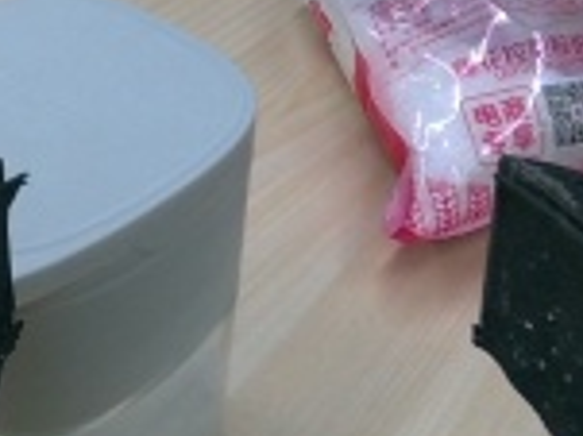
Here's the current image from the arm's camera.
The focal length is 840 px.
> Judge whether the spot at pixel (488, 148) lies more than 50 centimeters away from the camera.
no
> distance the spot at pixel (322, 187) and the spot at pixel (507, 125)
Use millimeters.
70 millimeters
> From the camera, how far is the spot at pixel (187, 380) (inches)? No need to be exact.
7 inches
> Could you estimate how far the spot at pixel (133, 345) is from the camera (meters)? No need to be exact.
0.15 meters
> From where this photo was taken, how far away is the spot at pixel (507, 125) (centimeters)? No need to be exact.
29 centimeters
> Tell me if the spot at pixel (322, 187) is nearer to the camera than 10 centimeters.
no
